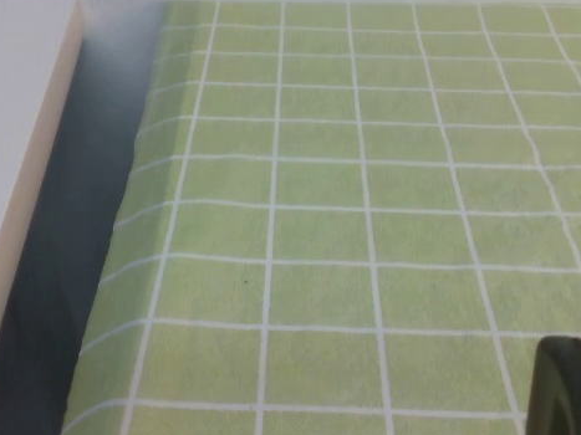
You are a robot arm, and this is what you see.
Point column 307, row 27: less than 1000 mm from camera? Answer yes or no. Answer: yes
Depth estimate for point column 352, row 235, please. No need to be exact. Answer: Relative to the camera, point column 352, row 235 sits at a depth of 385 mm.
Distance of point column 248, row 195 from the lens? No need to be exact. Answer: From the viewpoint of this photo, point column 248, row 195 is 398 mm away.
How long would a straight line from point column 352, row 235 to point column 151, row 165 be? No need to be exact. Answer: The actual distance between point column 352, row 235 and point column 151, row 165 is close to 120 mm.
